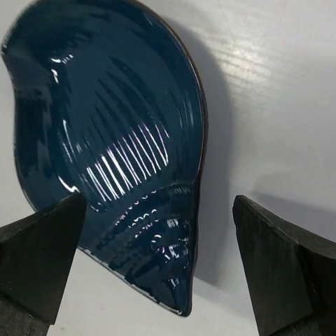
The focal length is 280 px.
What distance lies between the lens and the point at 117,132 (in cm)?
17.9

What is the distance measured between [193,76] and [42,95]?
4.41 inches

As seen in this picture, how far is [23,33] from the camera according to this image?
6.86 inches

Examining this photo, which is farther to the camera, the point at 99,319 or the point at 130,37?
the point at 99,319

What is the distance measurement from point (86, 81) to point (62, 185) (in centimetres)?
7.5

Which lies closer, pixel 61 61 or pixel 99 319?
pixel 61 61

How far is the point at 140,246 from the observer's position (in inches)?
6.74

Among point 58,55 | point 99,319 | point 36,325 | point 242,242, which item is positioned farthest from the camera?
point 99,319

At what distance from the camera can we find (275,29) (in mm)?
139

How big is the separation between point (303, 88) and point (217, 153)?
0.057 m

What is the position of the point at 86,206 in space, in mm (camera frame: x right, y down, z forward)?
(-57, 27, 193)

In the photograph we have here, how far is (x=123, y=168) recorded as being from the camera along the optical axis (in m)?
0.181

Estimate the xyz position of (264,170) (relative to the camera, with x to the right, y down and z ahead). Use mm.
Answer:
(54, 1, 155)

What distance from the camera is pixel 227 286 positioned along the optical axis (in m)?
0.180

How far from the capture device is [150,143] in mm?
169

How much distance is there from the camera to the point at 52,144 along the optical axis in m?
0.197

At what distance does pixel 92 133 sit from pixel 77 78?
3.8cm

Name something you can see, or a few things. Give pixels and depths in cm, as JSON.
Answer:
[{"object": "dark-teal leaf-shaped plate", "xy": [106, 154], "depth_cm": 18.5}]
